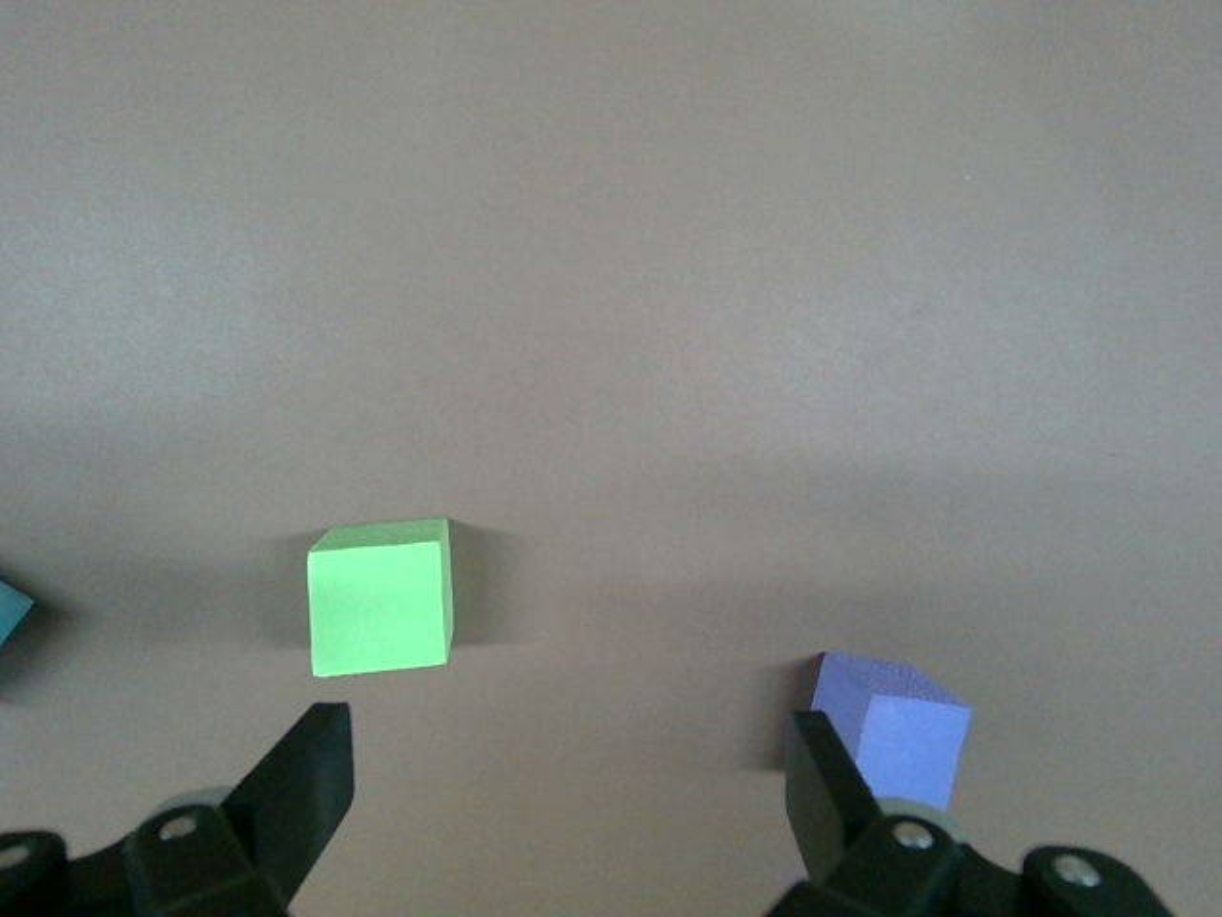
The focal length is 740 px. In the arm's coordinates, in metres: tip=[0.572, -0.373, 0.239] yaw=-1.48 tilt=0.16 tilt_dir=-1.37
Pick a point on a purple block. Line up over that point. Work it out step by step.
Purple block: at (900, 734)
Where the gripper would land: (530, 550)
Error right in the picture ≈ 0.186 m
Error up in the picture ≈ -0.094 m
Picture right, in the arm's axes = (cos(yaw), sin(yaw)) = (cos(-1.48), sin(-1.48)) = (0.091, -0.996)
Picture up, in the arm's axes = (-sin(yaw), cos(yaw)) = (0.996, 0.091)
Move = error right * picture right + error up * picture up = 0.186 * (0.091, -0.996) + (-0.094) * (0.996, 0.091) = (-0.077, -0.194) m
Goal = tip + move = (0.572, -0.373) + (-0.077, -0.194) = (0.495, -0.567) m
Length of the move = sqrt((-0.077)^2 + (-0.194)^2) = 0.209 m
Already lined up (within 0.02 m)? 0.209 >= 0.02, so no
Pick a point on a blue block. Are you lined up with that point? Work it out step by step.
Blue block: at (10, 621)
Where the gripper would land: (530, 550)
Error right in the picture ≈ -0.252 m
Error up in the picture ≈ -0.021 m
Picture right, in the arm's axes = (cos(yaw), sin(yaw)) = (cos(-1.48), sin(-1.48)) = (0.091, -0.996)
Picture up, in the arm's axes = (-sin(yaw), cos(yaw)) = (0.996, 0.091)
Move = error right * picture right + error up * picture up = -0.252 * (0.091, -0.996) + (-0.021) * (0.996, 0.091) = (-0.044, 0.249) m
Goal = tip + move = (0.572, -0.373) + (-0.044, 0.249) = (0.528, -0.124) m
Length of the move = sqrt((-0.044)^2 + 0.249^2) = 0.253 m
Lined up (within 0.02 m)? 0.253 >= 0.02, so no
